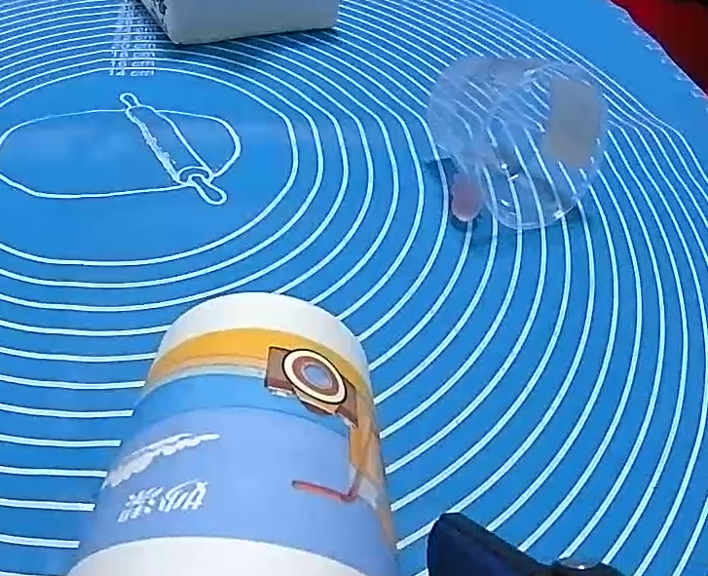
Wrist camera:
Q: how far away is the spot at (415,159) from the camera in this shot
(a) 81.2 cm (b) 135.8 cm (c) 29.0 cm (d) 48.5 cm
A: c
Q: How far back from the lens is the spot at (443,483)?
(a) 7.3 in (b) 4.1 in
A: a
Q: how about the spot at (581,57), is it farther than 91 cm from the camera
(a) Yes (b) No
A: b
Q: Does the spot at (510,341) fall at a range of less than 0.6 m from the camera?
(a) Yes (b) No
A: a
